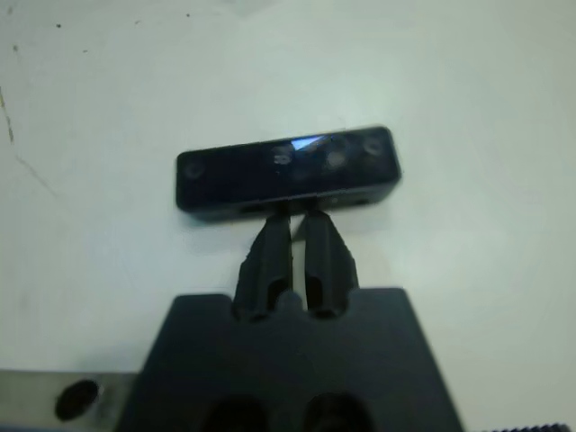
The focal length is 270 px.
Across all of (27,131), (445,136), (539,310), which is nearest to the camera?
(539,310)

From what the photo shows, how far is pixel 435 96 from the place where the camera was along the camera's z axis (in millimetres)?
124

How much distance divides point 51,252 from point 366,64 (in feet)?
0.574

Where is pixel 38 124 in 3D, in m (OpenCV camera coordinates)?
(-0.139, -0.057, 0.140)

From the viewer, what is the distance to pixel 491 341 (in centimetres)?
9.7

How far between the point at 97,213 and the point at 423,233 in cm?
14.6

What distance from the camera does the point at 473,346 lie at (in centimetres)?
9.8

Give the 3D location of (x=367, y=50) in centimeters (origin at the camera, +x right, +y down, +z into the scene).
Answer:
(3.5, -9.1, 13.4)

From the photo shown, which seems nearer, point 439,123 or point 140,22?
point 439,123

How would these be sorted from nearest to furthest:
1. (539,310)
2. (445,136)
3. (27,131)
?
1. (539,310)
2. (445,136)
3. (27,131)

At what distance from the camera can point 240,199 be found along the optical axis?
10.1 cm

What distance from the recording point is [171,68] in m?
0.141

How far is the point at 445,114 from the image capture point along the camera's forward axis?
0.121m

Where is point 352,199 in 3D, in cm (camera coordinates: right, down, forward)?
(2.2, -1.3, 10.7)

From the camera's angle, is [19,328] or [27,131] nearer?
[19,328]

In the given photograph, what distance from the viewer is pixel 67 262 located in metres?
0.120

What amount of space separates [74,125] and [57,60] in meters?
0.052

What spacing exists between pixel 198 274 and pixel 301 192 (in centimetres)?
5.6

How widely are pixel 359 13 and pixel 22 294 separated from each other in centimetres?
21.5

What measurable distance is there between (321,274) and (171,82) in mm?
130

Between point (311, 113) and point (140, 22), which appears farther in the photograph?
point (140, 22)

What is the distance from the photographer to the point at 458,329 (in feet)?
0.326

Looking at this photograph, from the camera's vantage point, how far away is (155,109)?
5.33 inches
